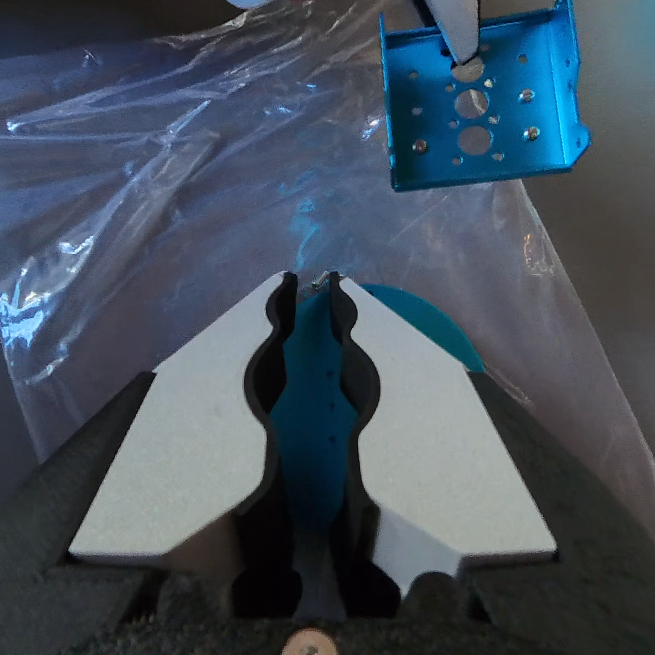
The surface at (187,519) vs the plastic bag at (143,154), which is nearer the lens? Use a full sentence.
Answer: When the surface at (187,519) and the plastic bag at (143,154) are compared by distance to the camera, the closer is the surface at (187,519).
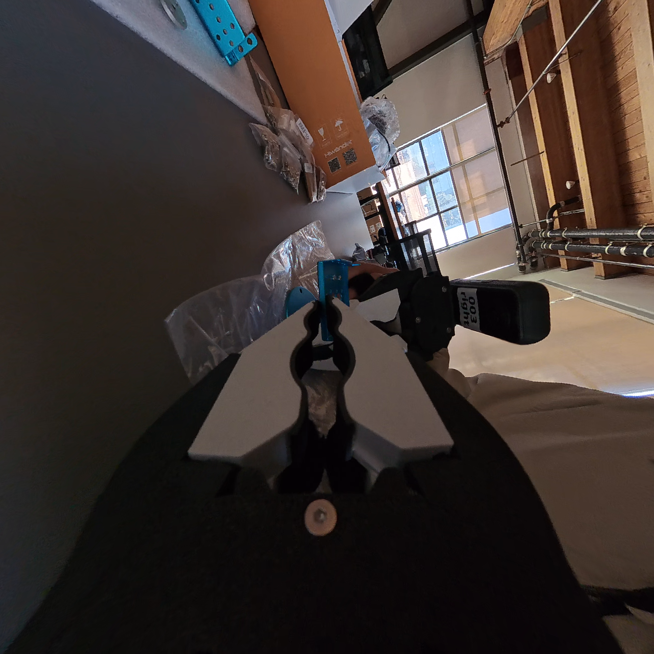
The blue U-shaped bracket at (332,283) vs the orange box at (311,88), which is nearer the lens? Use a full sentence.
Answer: When the blue U-shaped bracket at (332,283) and the orange box at (311,88) are compared by distance to the camera, the closer is the blue U-shaped bracket.
